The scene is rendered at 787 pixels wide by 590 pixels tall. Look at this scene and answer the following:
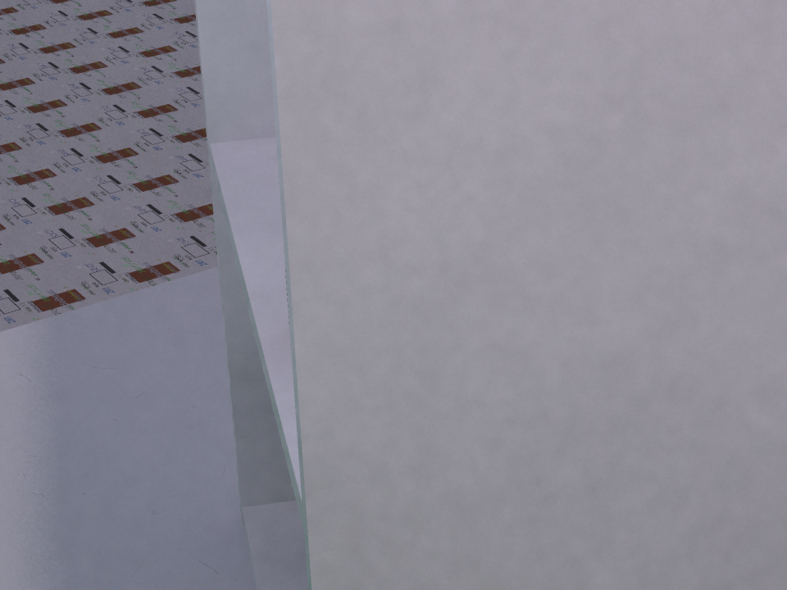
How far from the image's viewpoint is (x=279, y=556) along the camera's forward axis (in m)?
1.241

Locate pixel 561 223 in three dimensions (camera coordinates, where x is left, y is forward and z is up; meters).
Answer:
(-0.069, 0.714, 0.030)

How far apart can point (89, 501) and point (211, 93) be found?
369 millimetres

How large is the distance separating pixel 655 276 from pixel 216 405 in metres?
0.785

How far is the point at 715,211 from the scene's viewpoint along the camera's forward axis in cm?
72.6

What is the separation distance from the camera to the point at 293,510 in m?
1.293

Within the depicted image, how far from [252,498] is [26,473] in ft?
0.673

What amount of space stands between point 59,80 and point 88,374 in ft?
9.911

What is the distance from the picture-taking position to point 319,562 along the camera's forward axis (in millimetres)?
766

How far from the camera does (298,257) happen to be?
69.9cm

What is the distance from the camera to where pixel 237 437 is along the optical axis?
127.2 cm

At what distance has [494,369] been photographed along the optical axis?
0.739 metres

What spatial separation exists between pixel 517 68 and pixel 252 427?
637 mm

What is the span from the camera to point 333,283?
0.707m

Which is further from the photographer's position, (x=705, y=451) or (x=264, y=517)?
(x=264, y=517)

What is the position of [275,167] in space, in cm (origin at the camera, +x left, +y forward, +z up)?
(7.7, 112.5, 8.3)

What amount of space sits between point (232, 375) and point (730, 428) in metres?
0.542

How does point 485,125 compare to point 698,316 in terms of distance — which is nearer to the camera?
point 485,125

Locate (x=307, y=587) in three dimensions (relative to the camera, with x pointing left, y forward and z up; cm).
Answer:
(6.0, 120.7, -20.4)

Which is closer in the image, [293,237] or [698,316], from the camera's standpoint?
[293,237]

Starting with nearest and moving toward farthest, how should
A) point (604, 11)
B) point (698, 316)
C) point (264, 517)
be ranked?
point (604, 11) → point (698, 316) → point (264, 517)

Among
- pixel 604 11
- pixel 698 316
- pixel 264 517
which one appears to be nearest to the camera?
pixel 604 11

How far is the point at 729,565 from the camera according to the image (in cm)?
81.0
